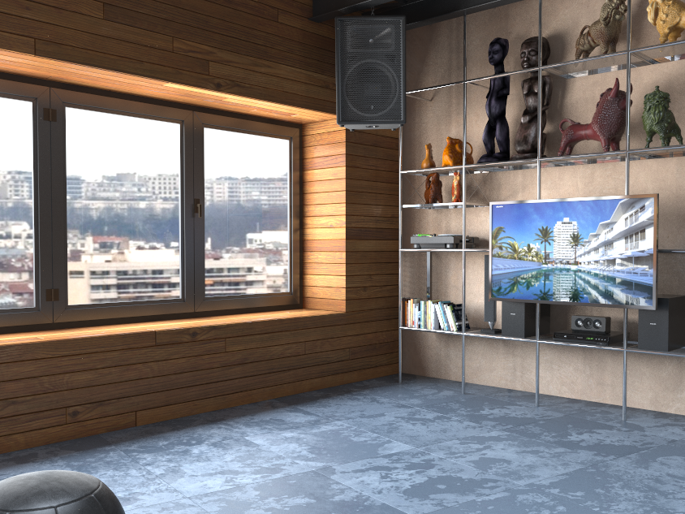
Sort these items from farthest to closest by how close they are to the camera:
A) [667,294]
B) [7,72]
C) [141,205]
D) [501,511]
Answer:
1. [141,205]
2. [667,294]
3. [7,72]
4. [501,511]

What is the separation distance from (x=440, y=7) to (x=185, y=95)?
183cm

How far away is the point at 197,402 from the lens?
4.35 meters

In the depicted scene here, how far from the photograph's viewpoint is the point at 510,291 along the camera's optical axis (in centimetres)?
452

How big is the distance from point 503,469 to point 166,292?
8.29 ft

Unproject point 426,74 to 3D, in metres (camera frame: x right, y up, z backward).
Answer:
(0.65, 1.41, -5.56)

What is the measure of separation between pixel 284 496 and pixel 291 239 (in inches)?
112

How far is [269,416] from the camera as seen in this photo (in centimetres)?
429

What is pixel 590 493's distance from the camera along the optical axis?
2.90m

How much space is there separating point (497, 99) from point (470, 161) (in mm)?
474

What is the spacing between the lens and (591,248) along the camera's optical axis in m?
4.14

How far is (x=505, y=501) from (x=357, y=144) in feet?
10.4

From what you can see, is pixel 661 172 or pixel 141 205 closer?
pixel 661 172

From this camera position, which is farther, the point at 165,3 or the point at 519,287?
the point at 519,287

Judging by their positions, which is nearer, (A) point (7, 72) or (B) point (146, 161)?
(A) point (7, 72)

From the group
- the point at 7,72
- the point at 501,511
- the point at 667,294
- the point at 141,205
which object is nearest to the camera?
the point at 501,511

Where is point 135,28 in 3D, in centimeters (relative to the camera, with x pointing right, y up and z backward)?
(-114, 127, -405)

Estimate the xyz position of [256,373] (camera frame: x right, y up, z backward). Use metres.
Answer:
(-0.56, -0.75, -4.68)

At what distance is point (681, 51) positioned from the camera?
412 centimetres

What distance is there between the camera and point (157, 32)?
4154mm

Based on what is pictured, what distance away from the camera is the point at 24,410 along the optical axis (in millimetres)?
3620

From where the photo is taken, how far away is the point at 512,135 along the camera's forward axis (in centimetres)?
504

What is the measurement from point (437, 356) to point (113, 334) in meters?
2.54
